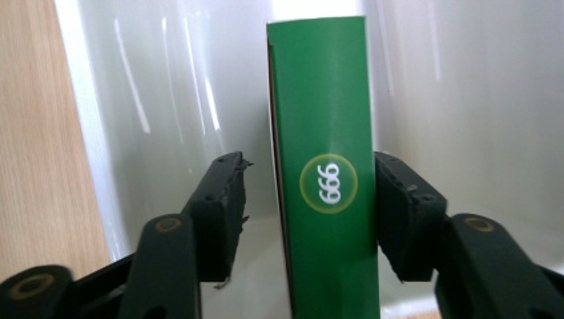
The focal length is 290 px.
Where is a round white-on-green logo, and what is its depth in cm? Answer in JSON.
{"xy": [327, 178], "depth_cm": 7.6}
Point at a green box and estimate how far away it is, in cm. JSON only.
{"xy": [319, 93], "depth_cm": 7.3}
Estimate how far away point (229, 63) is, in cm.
21.8
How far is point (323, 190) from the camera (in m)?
0.077
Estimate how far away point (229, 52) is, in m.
0.217
